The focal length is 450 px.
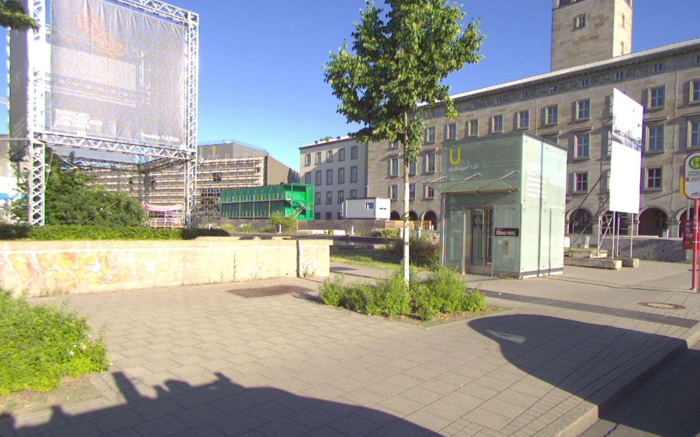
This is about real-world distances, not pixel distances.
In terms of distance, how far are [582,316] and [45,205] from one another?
50.8 ft

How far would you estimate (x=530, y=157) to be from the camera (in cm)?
1377

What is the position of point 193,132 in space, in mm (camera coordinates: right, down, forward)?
(-5849, -3081, 16638)

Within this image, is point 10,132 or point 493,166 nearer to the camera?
point 493,166

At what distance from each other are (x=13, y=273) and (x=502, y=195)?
12.4 meters

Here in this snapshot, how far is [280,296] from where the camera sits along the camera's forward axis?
8.38 meters

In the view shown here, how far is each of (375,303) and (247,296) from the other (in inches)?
100

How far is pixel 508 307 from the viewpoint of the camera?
8528 mm

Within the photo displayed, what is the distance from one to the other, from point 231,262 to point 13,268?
4.08 meters

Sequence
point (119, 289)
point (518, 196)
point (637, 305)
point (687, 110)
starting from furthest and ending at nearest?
1. point (687, 110)
2. point (518, 196)
3. point (637, 305)
4. point (119, 289)

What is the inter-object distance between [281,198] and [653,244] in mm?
56163

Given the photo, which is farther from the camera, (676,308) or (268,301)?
(676,308)

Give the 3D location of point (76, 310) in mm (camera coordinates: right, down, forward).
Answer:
(-3999, 1295, 6338)

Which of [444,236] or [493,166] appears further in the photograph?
[444,236]

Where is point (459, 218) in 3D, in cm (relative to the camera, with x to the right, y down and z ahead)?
(358, -1, 1506)

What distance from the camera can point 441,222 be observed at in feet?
50.5

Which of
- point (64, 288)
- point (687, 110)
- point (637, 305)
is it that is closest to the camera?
point (64, 288)

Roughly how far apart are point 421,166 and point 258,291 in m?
64.5

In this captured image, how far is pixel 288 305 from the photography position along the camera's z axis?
7525mm

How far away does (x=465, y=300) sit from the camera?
7.94m

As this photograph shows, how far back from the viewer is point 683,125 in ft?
158

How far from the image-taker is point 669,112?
160 feet

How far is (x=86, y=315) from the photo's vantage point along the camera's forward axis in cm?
611
